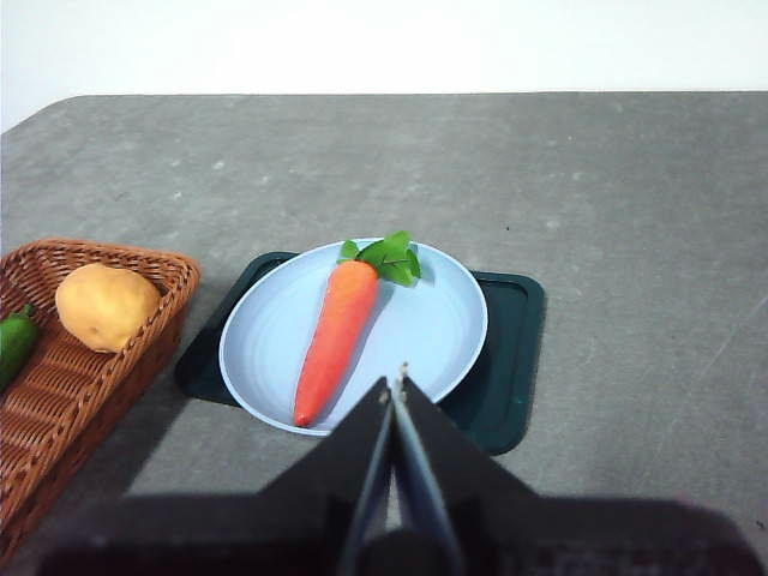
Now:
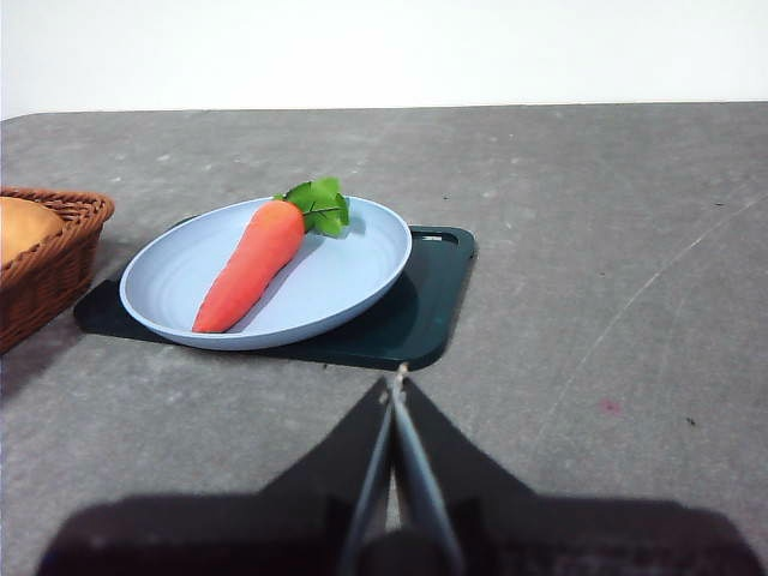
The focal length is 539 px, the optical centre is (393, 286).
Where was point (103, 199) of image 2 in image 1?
[189, 265]
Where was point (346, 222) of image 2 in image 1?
[416, 274]
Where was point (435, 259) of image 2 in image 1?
[505, 316]
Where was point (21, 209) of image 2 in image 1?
[117, 284]
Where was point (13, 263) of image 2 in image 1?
[124, 352]
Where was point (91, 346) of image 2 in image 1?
[197, 413]
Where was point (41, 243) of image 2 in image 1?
[144, 325]
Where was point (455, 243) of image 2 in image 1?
[524, 295]
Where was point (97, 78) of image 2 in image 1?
[136, 62]
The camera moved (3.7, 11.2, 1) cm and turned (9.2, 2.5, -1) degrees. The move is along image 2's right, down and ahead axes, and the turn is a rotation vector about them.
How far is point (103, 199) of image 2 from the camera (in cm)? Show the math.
In image 1: (189, 265)
Lens distortion: small
With the camera's turn undone = (189, 265) rotated by (-9.2, -2.5, 1) degrees = (160, 348)
Parallax in y = 348 - 199 = 149 px
Pixels from centre = 348 - 286 = 62 px
Depth = (focal length * move down - pixels from centre * move ahead) / parallax = (539 * 11.2 - 62 * 1) / 149 = (6036.8 - 62) / 149 = 5974.8 / 149 = 40.1 cm
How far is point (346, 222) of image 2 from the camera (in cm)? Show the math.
In image 1: (416, 274)
Lens distortion: small
With the camera's turn undone = (416, 274) rotated by (-9.2, -2.5, 1) degrees = (392, 361)
Parallax in y = 361 - 222 = 139 px
Pixels from centre = 361 - 286 = 75 px
Depth = (focal length * move down - pixels from centre * move ahead) / parallax = (539 * 11.2 - 75 * 1) / 139 = (6036.8 - 75) / 139 = 5961.8 / 139 = 42.9 cm
